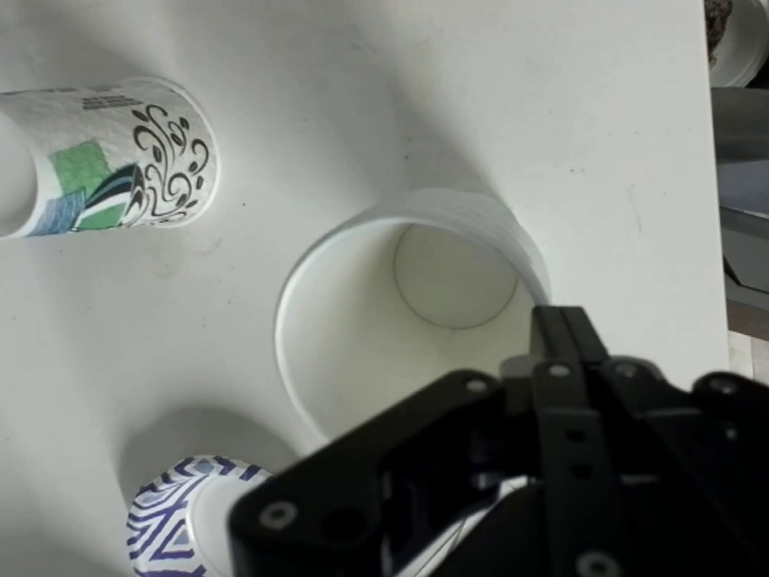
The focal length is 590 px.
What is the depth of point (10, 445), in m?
0.446
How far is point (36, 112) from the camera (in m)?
0.253
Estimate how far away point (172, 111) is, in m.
0.324
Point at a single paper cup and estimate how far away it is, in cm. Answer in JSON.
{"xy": [106, 160], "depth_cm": 27.6}
